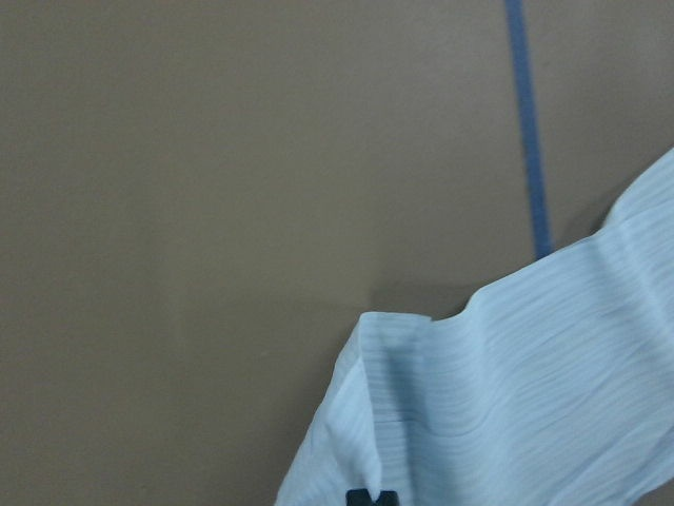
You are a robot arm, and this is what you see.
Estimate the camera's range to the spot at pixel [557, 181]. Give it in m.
about 0.260 m
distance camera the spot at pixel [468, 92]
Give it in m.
about 0.255 m
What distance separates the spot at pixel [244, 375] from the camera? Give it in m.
about 0.218 m
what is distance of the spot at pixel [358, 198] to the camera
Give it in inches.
about 9.3 in
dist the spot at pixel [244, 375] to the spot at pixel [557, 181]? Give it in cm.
about 18.8 cm
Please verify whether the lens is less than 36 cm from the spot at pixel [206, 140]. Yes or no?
yes
